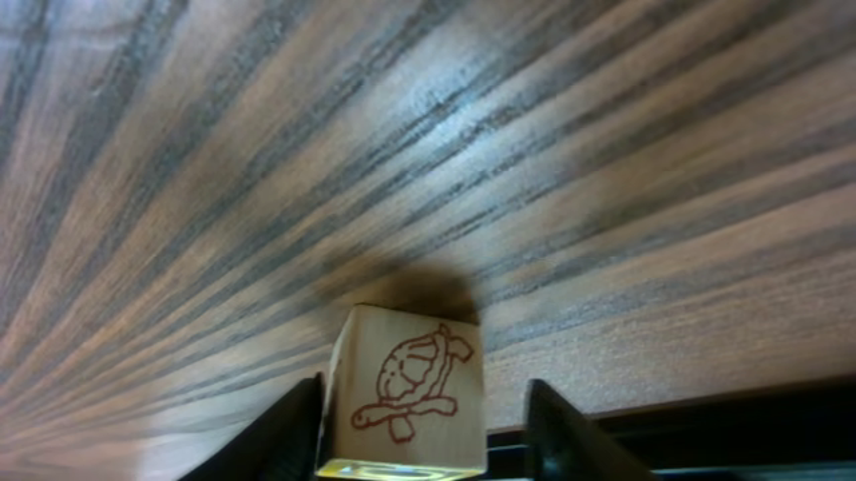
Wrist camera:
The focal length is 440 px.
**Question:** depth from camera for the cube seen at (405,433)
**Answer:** ~0.076m

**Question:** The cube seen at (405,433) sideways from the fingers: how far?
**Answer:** Left: 0.003m

